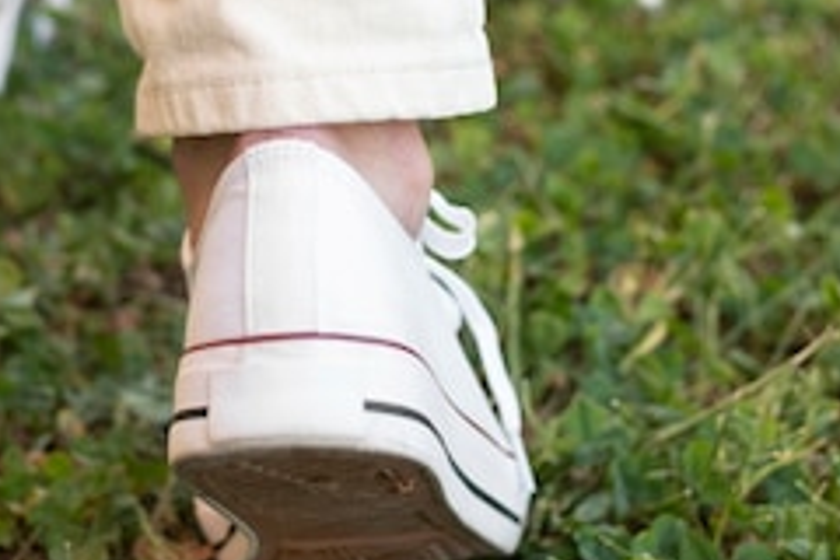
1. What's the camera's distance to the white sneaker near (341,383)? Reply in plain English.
Roughly 854 millimetres.
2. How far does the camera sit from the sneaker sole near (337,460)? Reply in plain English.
Somewhere near 864 millimetres.
